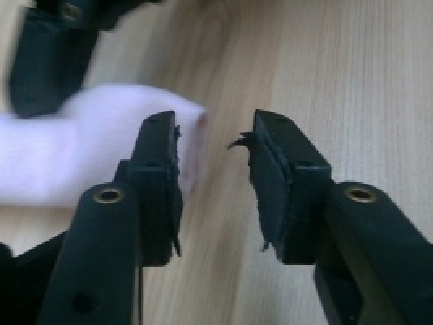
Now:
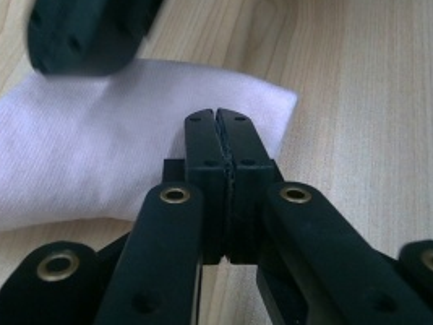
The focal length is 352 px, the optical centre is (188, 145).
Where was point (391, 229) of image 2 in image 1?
hidden
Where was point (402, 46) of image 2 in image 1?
[329, 52]
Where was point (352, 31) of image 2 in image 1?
[287, 41]
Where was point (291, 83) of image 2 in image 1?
[230, 90]
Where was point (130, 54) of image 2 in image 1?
[72, 82]
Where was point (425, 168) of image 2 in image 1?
[339, 157]
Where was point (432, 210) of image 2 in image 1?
hidden
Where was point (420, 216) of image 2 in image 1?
hidden
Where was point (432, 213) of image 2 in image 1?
hidden
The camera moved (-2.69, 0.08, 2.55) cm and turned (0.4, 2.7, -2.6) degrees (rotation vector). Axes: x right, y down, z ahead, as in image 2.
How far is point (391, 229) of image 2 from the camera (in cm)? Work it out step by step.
In image 1: hidden, so can't triangulate
Depth ≈ 11.0 cm
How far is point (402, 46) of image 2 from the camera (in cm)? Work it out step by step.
In image 1: (329, 52)
Lens distortion: small
Without the rotation = (329, 52) rotated by (-0.4, -2.7, 2.6) degrees = (314, 62)
Disparity in x = 314 − 402 = -88 px
Pixels from centre = 314 − 188 = 126 px
Depth = (focal length × move right − pixels from centre × move ahead) / disparity = (352 × (-2.69) − 126 × 2.55) / (-88) = (-946.88 − 321.3) / (-88) = -1268.18 / (-88) = 14.4 cm
